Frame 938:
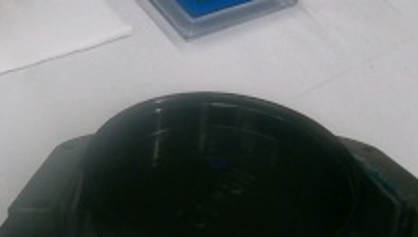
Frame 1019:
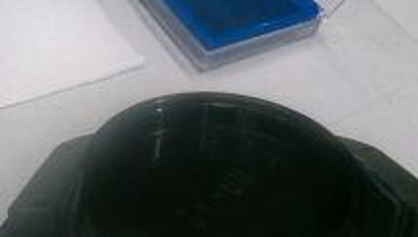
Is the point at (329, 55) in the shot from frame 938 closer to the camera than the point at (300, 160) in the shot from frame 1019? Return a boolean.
false

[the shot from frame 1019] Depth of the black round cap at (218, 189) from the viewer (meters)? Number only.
0.09

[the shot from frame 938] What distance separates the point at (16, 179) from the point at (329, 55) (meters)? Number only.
0.18

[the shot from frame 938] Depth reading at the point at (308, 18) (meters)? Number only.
0.26

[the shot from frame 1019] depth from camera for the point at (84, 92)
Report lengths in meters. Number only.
0.19

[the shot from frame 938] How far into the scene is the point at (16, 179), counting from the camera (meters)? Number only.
0.15

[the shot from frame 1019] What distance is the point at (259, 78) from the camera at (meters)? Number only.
0.22

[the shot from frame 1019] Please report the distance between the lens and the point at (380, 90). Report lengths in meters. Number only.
0.25

